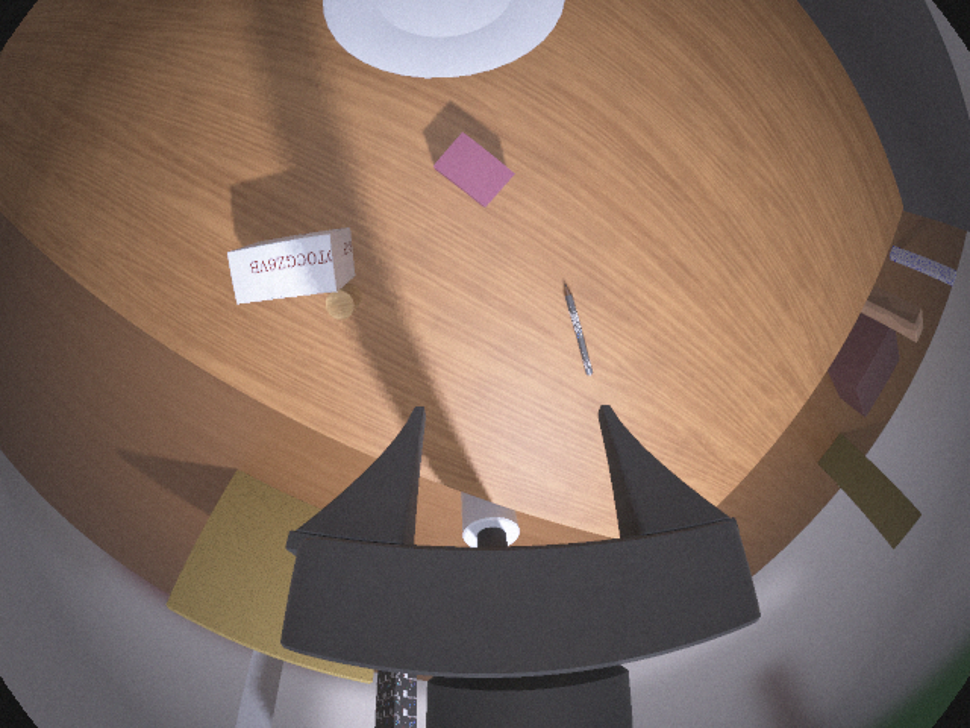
1. What is the separation between the fingertips and the pencil (millimeters)? A rough figure will do.
292 mm
2. Distance the end effector must still advance to draw level with the cylinder (millimeters)? A rough figure will do.
206 mm
3. Depth of the box at <293, 266> from the viewer (millimeters)? A rough figure will do.
277 mm
4. L/R offset to the box at <293, 266> from the tips (millimeters)? A rough figure will do.
left 178 mm
5. Compare the block at <473, 170> and the surface at <685, 329>: which is nearer the fingertips?
the block at <473, 170>
